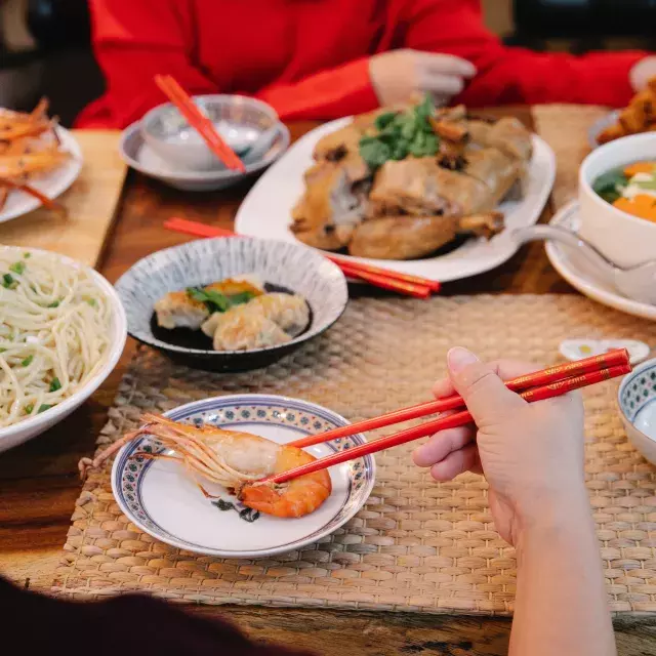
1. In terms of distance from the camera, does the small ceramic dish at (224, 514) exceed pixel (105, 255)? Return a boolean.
False
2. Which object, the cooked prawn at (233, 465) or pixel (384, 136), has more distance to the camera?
Pixel (384, 136)
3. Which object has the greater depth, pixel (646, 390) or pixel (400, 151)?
Pixel (400, 151)
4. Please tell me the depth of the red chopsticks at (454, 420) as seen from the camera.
769 mm
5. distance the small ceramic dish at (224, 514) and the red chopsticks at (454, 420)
153 mm
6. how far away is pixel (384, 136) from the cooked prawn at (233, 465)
406 mm
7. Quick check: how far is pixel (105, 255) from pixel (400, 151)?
268 mm
